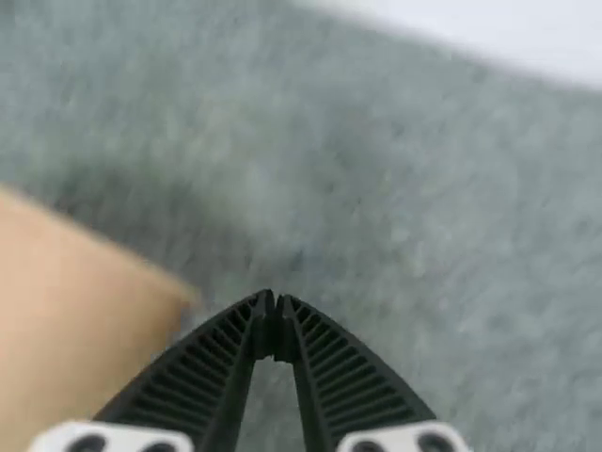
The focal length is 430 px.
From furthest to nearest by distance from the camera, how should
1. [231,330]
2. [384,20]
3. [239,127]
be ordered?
[384,20]
[239,127]
[231,330]

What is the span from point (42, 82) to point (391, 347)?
6.83 inches

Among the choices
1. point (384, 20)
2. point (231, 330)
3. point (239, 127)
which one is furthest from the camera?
point (384, 20)

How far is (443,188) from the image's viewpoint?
213 millimetres

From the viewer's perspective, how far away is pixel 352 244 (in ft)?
0.617

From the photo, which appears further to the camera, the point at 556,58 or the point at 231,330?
the point at 556,58

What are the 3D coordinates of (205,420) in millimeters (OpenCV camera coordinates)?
(-17, 38, 82)

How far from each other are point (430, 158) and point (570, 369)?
0.125 meters

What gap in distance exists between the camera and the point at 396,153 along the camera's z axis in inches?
8.22

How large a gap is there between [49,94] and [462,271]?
191mm

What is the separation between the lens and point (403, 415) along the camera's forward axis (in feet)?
0.273

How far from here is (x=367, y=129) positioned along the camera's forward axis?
206 mm

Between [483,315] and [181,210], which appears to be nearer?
[181,210]

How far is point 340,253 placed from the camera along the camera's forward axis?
18.5 cm

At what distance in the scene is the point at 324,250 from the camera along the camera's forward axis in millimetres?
183

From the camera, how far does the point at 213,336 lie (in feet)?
0.354

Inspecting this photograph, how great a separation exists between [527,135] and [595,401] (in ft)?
0.470

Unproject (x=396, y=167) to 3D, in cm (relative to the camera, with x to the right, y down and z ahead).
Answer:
(4.8, -2.6, 20.7)

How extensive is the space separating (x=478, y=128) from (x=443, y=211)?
0.184ft

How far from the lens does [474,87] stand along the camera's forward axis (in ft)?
0.780

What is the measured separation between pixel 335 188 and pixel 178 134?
0.233ft

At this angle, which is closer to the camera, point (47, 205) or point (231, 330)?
point (231, 330)

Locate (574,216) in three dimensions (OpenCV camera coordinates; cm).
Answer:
(15.5, -0.3, 23.9)
